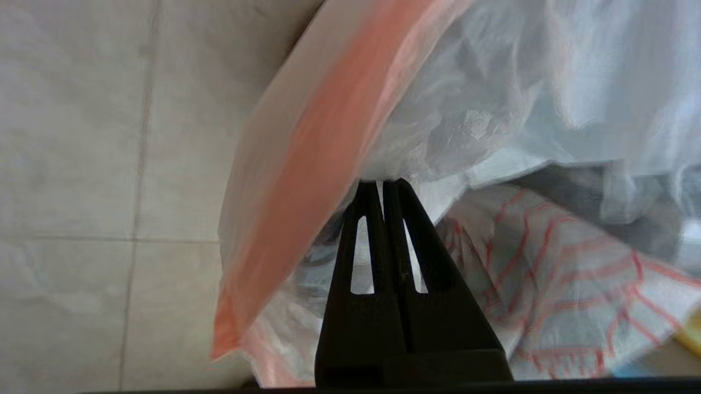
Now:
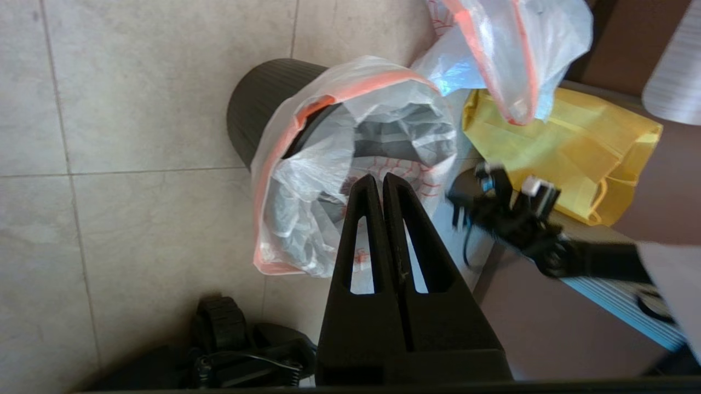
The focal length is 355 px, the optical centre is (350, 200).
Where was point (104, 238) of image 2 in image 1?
[155, 313]
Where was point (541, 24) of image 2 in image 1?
out of view
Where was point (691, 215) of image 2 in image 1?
out of view
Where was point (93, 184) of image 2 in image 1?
[159, 253]
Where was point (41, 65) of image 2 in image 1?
[134, 110]
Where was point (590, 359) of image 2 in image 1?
out of view
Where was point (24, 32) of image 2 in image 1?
[124, 68]
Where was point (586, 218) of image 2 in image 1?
out of view
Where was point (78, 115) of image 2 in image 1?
[161, 173]
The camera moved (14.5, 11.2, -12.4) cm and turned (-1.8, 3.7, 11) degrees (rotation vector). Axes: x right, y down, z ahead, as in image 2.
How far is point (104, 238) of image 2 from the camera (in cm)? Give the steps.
In image 1: (155, 313)
Lens distortion: small
With the camera's turn undone = (155, 313) rotated by (1.8, -3.7, -11) degrees = (152, 343)
Parallax in y = 343 − 238 = 105 px
Pixels from centre = 343 − 200 = 143 px
Depth = (focal length × move down − pixels from centre × move ahead) / parallax = (355 × 11.2 − 143 × (-12.4)) / 105 = (3976 − (-1773.2)) / 105 = 5749.2 / 105 = 54.8 cm
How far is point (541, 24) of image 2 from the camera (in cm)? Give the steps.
In image 1: out of view, so can't triangulate
Estimated depth ≈ 51.7 cm
